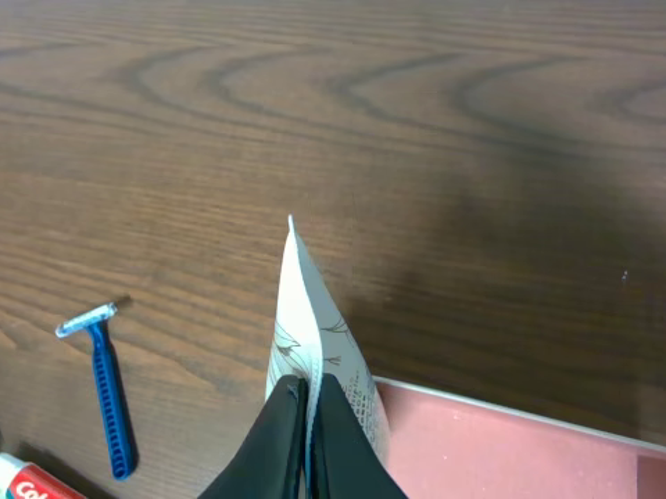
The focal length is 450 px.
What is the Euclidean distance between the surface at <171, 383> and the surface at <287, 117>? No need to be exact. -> 219 millimetres
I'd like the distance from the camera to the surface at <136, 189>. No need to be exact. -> 352 millimetres
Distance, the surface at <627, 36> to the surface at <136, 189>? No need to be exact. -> 397 millimetres
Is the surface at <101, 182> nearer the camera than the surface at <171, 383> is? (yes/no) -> no
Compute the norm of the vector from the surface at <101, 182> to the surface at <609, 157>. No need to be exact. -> 382 millimetres
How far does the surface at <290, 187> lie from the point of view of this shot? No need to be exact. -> 338 millimetres
